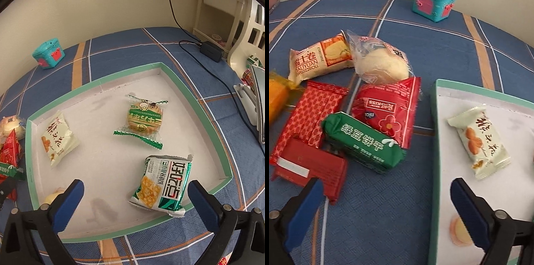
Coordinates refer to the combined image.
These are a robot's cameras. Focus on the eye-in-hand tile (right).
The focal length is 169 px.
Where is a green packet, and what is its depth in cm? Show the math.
Pixel: (364, 142)
Opposite edges: (322, 120), (398, 163)
Size in the image = sqrt((398 - 322)^2 + (163 - 120)^2) = 87 px
Physical size ≈ 7.6 cm
Distance from the camera = focal length * physical size / size in the image = 169 * 7.6 / 87 = 14.8 cm
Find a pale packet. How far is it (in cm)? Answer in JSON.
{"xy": [480, 142], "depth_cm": 17.1}
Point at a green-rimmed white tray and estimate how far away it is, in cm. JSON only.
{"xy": [497, 93], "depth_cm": 19.6}
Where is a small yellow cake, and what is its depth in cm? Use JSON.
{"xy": [459, 228], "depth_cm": 14.8}
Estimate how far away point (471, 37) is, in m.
0.286
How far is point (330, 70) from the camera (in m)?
0.210
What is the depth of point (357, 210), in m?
0.156
